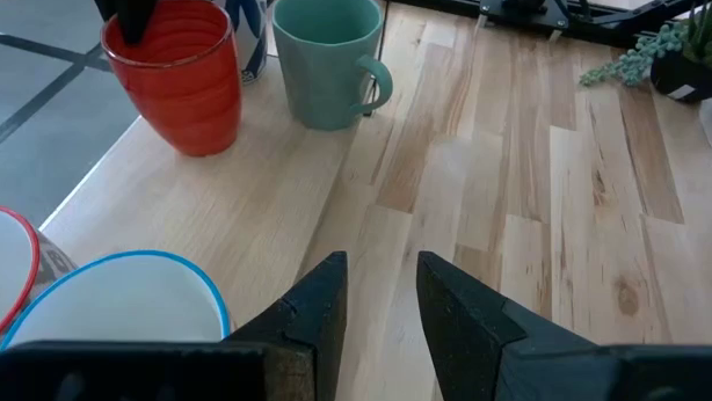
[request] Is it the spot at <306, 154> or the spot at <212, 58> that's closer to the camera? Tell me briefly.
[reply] The spot at <212, 58> sits closer.
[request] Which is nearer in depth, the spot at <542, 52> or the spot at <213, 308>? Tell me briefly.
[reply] The spot at <213, 308> is in front.
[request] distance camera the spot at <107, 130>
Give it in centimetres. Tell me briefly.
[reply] Close to 150.4 cm.
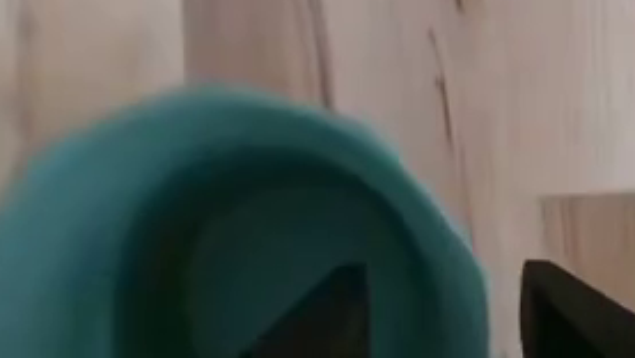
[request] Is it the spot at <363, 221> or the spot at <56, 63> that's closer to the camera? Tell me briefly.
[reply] The spot at <363, 221> sits closer.
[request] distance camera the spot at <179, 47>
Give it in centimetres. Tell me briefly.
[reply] Close to 22.0 cm.
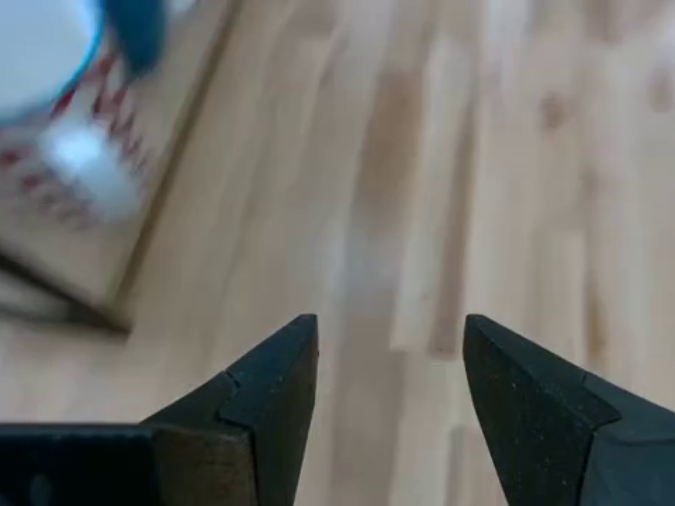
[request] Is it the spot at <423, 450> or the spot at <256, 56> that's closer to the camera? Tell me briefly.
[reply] The spot at <423, 450> sits closer.
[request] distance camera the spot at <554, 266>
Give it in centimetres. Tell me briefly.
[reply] Close to 32.1 cm.
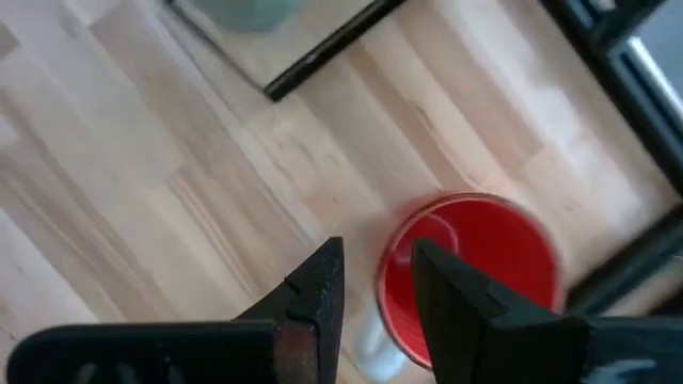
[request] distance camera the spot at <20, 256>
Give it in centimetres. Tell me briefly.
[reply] Close to 25.5 cm.
